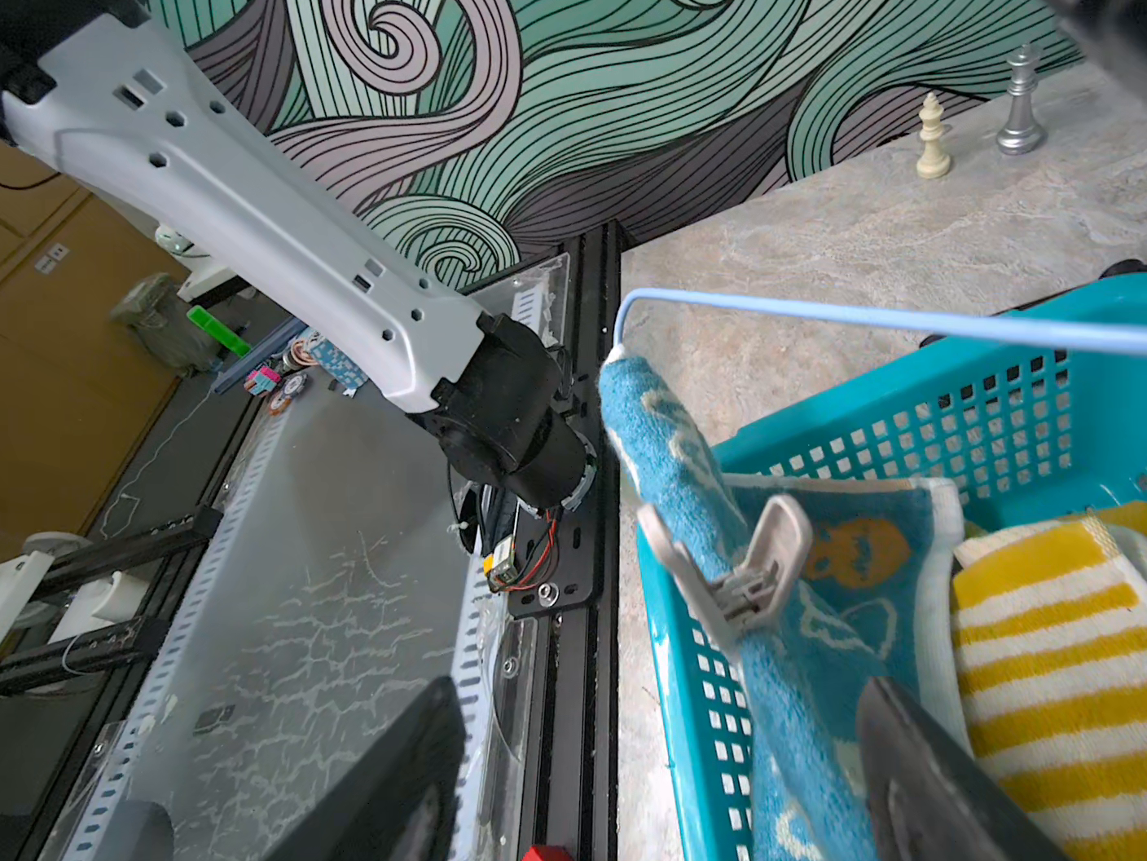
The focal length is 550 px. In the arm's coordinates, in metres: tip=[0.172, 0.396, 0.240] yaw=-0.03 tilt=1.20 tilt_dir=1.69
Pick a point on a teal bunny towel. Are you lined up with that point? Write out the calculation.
Teal bunny towel: at (686, 439)
Where the gripper would land, going straight down: (790, 809)
Gap right in the image ~ -0.002 m
Gap up in the image ~ 0.083 m
Image right, in the arm's axes = (cos(yaw), sin(yaw)) = (cos(-0.03), sin(-0.03)) = (1.000, -0.030)
Image up, in the arm's axes = (-sin(yaw), cos(yaw)) = (0.030, 1.000)
Move = gap right * image right + gap up * image up = -0.002 * (1.000, -0.030) + 0.083 * (0.030, 1.000) = (0.000, 0.083) m
Target = tip + move = (0.172, 0.396) + (0.000, 0.083) = (0.172, 0.479) m
Distance to move = sqrt(0.000**2 + 0.083**2) = 0.083 m
Lined up (within 0.02 m)? 0.083 >= 0.02, so no
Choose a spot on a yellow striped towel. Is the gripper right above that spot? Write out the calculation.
Yellow striped towel: at (1078, 673)
Where the gripper would land, going straight down: (790, 809)
Gap right in the image ~ 0.101 m
Gap up in the image ~ 0.032 m
Image right, in the arm's axes = (cos(yaw), sin(yaw)) = (cos(-0.03), sin(-0.03)) = (1.000, -0.030)
Image up, in the arm's axes = (-sin(yaw), cos(yaw)) = (0.030, 1.000)
Move = gap right * image right + gap up * image up = 0.101 * (1.000, -0.030) + 0.032 * (0.030, 1.000) = (0.102, 0.029) m
Target = tip + move = (0.172, 0.396) + (0.102, 0.029) = (0.274, 0.425) m
Distance to move = sqrt(0.102**2 + 0.029**2) = 0.106 m
Lined up (within 0.02 m)? 0.106 >= 0.02, so no
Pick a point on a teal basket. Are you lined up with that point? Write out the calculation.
Teal basket: at (1122, 295)
Where the gripper would land, going straight down: (790, 809)
Gap right in the image ~ 0.173 m
Gap up in the image ~ 0.164 m
Image right, in the arm's axes = (cos(yaw), sin(yaw)) = (cos(-0.03), sin(-0.03)) = (1.000, -0.030)
Image up, in the arm's axes = (-sin(yaw), cos(yaw)) = (0.030, 1.000)
Move = gap right * image right + gap up * image up = 0.173 * (1.000, -0.030) + 0.164 * (0.030, 1.000) = (0.178, 0.159) m
Target = tip + move = (0.172, 0.396) + (0.178, 0.159) = (0.350, 0.555) m
Distance to move = sqrt(0.178**2 + 0.159**2) = 0.239 m
Lined up (within 0.02 m)? 0.239 >= 0.02, so no
